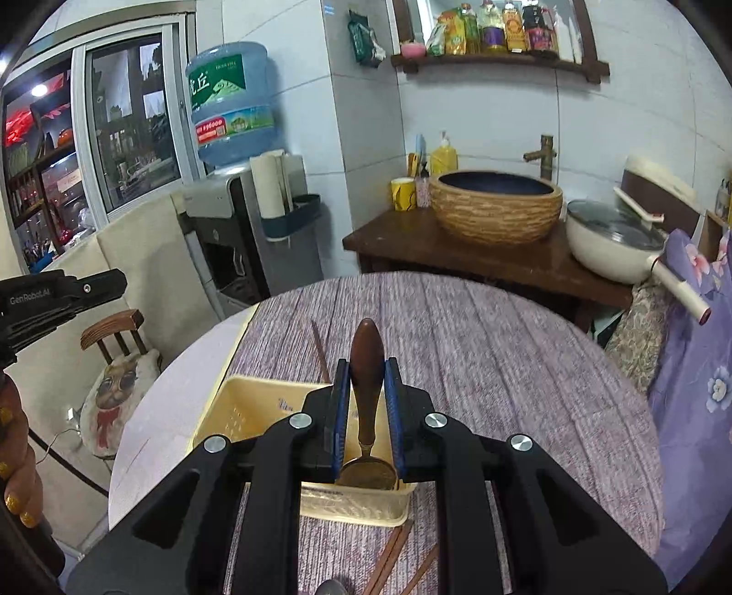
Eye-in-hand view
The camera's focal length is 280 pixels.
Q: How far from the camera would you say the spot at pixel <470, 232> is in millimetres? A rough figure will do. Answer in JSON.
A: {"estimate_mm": 634}
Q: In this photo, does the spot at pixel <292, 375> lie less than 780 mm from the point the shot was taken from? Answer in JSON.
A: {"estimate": true}
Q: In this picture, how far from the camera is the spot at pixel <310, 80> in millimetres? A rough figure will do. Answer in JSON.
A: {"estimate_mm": 616}
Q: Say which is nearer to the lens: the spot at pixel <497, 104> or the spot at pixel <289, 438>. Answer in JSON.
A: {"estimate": "spot at pixel <289, 438>"}
